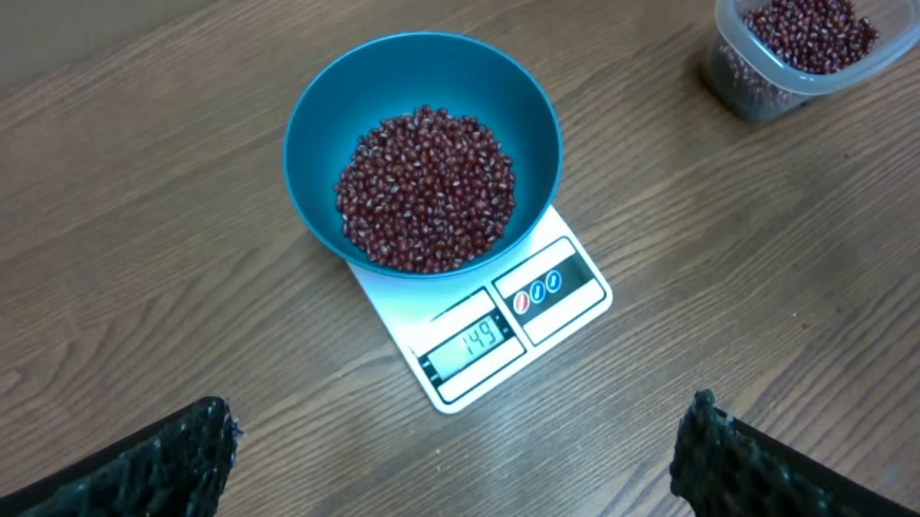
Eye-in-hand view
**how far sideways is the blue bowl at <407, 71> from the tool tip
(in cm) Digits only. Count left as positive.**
+4

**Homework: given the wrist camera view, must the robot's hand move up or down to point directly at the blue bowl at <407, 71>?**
up

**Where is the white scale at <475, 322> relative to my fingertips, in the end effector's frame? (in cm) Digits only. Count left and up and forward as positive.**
-1, -11, +21

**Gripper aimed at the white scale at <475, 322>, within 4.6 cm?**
No.

